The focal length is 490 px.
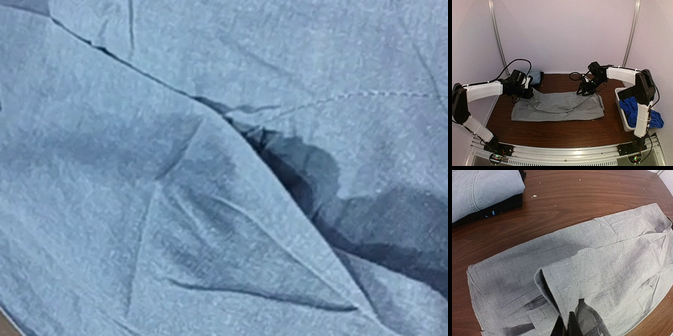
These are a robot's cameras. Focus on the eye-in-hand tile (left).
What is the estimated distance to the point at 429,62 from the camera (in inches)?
5.18

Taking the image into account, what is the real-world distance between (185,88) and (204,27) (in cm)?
2.4

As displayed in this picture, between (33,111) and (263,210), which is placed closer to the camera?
(263,210)

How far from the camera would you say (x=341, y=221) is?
14.7 centimetres

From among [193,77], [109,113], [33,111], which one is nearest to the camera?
[193,77]

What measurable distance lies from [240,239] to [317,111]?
4.8 centimetres

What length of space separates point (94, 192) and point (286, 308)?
97 millimetres

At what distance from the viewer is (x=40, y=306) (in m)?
0.282

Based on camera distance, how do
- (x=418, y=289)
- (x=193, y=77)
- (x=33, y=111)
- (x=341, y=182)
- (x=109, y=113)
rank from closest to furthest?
(x=418, y=289)
(x=341, y=182)
(x=193, y=77)
(x=109, y=113)
(x=33, y=111)

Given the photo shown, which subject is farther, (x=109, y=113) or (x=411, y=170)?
(x=109, y=113)

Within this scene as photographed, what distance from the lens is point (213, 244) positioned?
0.160 metres

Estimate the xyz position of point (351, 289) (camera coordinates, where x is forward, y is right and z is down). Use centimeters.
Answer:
(13.1, 3.6, 3.4)

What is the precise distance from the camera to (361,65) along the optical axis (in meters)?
0.143

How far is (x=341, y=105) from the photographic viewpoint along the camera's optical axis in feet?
0.479

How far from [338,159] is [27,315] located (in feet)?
0.771

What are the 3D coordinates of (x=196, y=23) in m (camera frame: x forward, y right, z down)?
(0.180, -0.010, -0.055)

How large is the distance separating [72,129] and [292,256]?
5.01 inches

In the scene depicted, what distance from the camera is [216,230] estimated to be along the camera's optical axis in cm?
16.1

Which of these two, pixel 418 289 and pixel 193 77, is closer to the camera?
pixel 418 289

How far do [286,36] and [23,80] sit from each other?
16.6 cm

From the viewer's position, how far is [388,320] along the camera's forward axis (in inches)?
4.90

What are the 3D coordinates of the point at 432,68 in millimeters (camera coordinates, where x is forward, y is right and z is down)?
(131, 61, -30)

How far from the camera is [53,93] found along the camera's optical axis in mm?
235
